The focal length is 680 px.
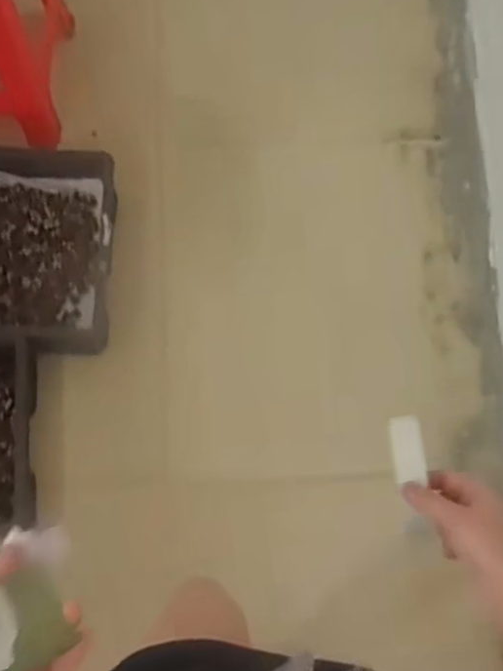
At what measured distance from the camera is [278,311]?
1.543 meters

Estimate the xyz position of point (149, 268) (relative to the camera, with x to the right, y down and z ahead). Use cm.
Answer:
(-22.4, -12.7, 153.5)

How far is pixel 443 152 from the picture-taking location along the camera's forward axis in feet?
5.857

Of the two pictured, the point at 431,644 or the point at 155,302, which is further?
the point at 155,302

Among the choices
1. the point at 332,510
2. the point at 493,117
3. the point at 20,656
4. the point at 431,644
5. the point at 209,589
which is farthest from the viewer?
the point at 493,117

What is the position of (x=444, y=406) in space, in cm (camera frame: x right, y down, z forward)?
(42.5, 17.0, 152.1)

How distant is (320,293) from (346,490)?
434 millimetres

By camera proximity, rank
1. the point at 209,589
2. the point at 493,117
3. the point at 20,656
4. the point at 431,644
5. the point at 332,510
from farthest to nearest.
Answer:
the point at 493,117
the point at 332,510
the point at 431,644
the point at 209,589
the point at 20,656

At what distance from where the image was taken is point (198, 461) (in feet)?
4.991

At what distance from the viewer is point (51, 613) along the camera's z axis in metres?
0.383

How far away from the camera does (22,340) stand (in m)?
1.418

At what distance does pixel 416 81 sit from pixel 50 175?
0.932 m

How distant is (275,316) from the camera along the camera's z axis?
1542mm

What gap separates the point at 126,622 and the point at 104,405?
1.610ft

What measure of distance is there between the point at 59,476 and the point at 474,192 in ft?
3.786

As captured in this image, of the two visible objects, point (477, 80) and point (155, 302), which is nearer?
point (155, 302)

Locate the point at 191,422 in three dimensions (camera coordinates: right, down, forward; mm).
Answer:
(-138, 209, 1533)

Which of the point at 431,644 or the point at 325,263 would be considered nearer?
the point at 431,644

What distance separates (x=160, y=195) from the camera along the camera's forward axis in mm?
1536

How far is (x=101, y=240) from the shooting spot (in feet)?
5.054

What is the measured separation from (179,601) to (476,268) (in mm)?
1114

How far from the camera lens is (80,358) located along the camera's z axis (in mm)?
1505

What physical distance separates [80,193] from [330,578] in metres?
1.010
